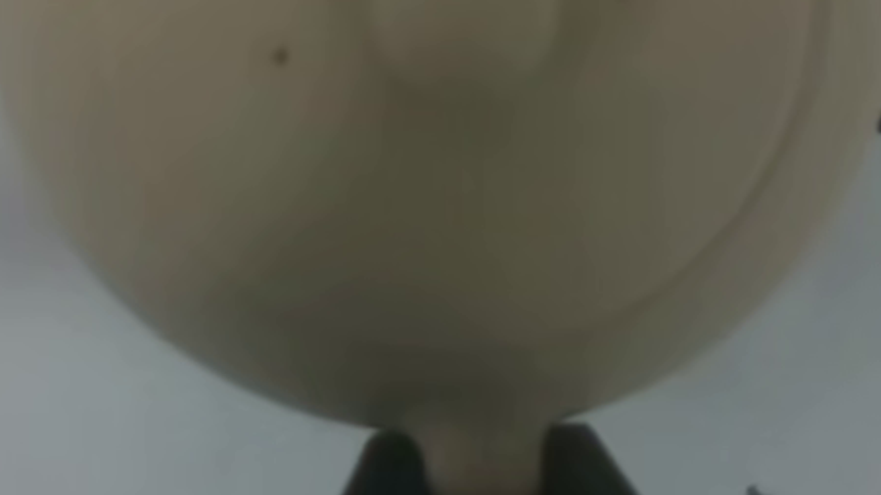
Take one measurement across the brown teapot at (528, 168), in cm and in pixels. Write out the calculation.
True size ≈ 11.4 cm
Opposite edges: (36, 168), (856, 168)
Apparent size = 856 − 36 = 820 px
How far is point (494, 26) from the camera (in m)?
0.15
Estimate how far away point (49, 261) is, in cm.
16.6
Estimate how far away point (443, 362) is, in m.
0.15
